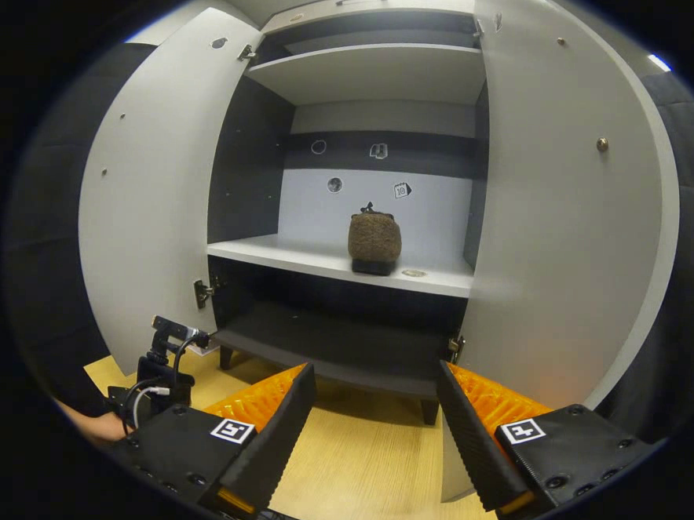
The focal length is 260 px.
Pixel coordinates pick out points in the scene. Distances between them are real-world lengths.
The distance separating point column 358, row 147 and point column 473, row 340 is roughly 55.2 centimetres.
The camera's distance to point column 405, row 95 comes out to 48.2 centimetres.
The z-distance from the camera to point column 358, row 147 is 57.4 centimetres.
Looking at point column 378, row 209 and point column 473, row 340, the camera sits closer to point column 473, row 340.
